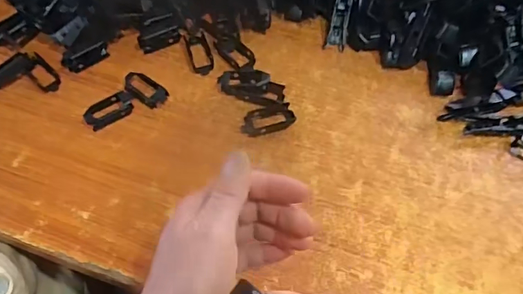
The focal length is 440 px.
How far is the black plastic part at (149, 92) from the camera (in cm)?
43.6
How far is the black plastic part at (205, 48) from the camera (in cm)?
45.9
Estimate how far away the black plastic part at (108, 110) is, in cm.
42.9
